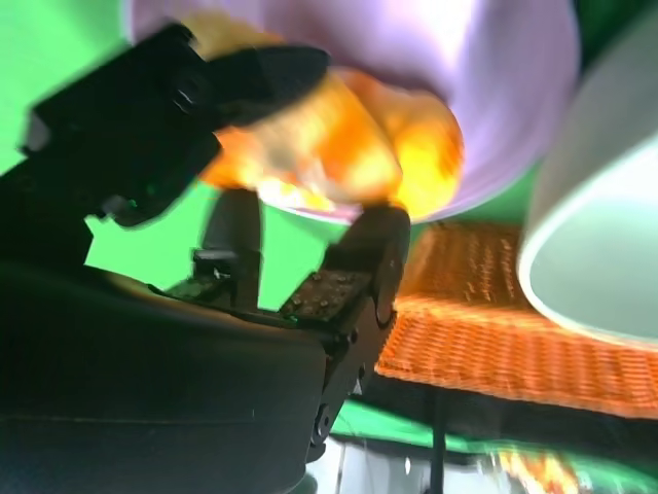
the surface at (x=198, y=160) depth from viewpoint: 3.0 inches
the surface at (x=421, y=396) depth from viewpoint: 32.2 inches
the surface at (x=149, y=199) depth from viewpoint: 2.7 inches
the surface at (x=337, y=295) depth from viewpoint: 4.1 inches
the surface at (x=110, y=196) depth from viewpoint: 2.5 inches
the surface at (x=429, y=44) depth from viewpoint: 6.9 inches
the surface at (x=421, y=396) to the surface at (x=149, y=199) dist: 33.0 inches
